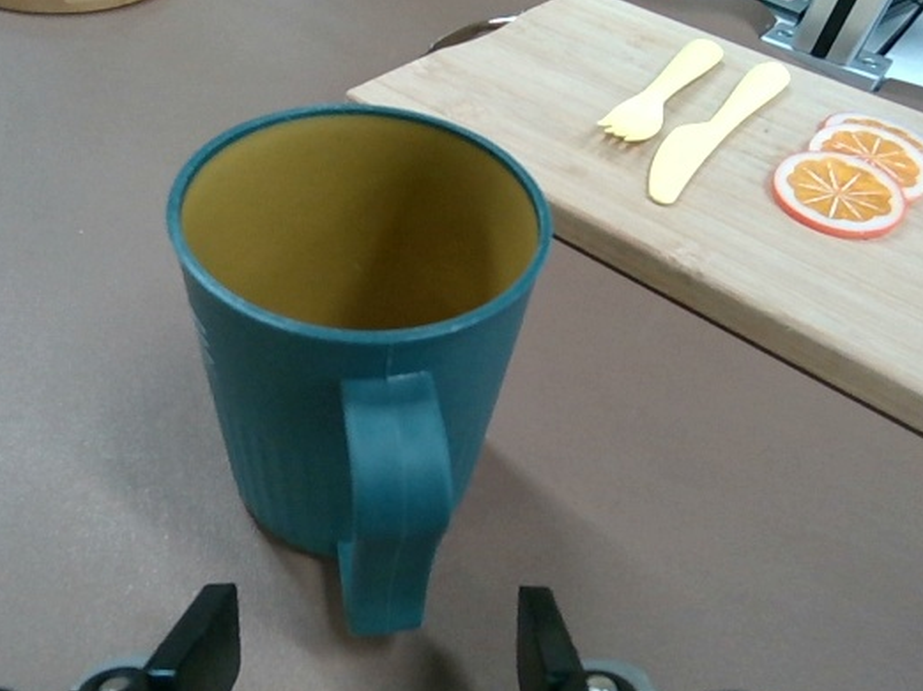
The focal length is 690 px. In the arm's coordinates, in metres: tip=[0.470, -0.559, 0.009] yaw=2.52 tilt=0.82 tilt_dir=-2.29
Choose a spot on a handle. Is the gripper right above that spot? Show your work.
Handle: pixel (391, 414)
Going straight down, the gripper lands at: (376, 641)
Offset right in the image ≈ 0.000 m
Offset up in the image ≈ 0.016 m
Image right, in the arm's axes = (cos(yaw), sin(yaw)) = (cos(2.52), sin(2.52)) = (-0.813, 0.582)
Image up, in the arm's axes = (-sin(yaw), cos(yaw)) = (-0.582, -0.813)
Move = offset right · image right + offset up · image up = 0.000 · (-0.813, 0.582) + 0.016 · (-0.582, -0.813) = (-0.009, -0.013) m
New position = tip + move = (0.470, -0.559) + (-0.009, -0.013) = (0.461, -0.572) m
Distance to move = √((-0.009)² + (-0.013)²) = 0.016 m
Lined up (within 0.02 m)? 0.016 < 0.02, so yes
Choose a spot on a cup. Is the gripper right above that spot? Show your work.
Cup: pixel (361, 246)
Going straight down, the gripper lands at: (376, 641)
Offset right in the image ≈ -0.008 m
Offset up in the image ≈ 0.102 m
Image right, in the arm's axes = (cos(yaw), sin(yaw)) = (cos(2.52), sin(2.52)) = (-0.813, 0.582)
Image up, in the arm's axes = (-sin(yaw), cos(yaw)) = (-0.582, -0.813)
Move = offset right · image right + offset up · image up = -0.008 · (-0.813, 0.582) + 0.102 · (-0.582, -0.813) = (-0.053, -0.088) m
New position = tip + move = (0.470, -0.559) + (-0.053, -0.088) = (0.417, -0.647) m
Distance to move = √((-0.053)² + (-0.088)²) = 0.103 m
Lined up (within 0.02 m)? 0.103 ≥ 0.02, so no
